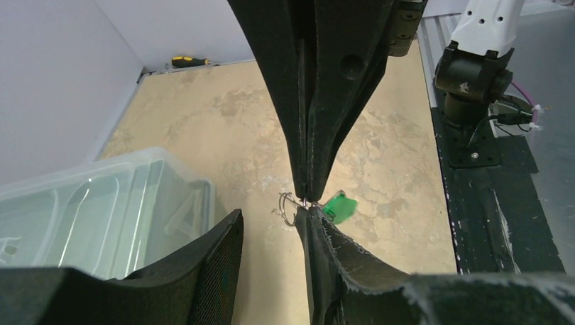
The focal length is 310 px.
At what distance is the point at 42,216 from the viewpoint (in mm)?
327

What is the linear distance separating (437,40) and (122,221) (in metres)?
0.658

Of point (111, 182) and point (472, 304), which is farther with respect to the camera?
point (111, 182)

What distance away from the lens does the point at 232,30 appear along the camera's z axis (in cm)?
76.3

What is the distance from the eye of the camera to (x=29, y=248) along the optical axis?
0.309 metres

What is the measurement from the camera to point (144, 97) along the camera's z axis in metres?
0.792

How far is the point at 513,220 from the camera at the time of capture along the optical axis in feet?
1.287

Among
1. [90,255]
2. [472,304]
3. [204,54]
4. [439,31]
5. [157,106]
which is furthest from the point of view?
[204,54]

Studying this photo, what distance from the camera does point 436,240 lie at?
411 millimetres

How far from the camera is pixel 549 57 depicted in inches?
20.56

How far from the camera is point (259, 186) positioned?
53.9 centimetres

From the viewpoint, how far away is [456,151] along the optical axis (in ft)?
1.532

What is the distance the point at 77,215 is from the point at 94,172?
51mm

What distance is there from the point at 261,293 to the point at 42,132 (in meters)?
0.551

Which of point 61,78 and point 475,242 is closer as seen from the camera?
point 475,242

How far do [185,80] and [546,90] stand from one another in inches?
29.81

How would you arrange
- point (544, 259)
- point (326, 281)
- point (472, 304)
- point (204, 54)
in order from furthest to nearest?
point (204, 54) → point (544, 259) → point (326, 281) → point (472, 304)

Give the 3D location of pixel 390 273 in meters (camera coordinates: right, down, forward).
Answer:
(0.025, 0.027, 0.074)

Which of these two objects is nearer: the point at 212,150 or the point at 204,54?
the point at 212,150

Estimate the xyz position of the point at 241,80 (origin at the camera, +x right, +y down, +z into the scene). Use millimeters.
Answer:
(-109, -195, 727)

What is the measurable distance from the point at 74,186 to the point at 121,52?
61.3 cm

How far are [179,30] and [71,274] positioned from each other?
0.866m

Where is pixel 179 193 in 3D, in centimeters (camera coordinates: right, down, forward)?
(-13.0, 3.7, 36.9)
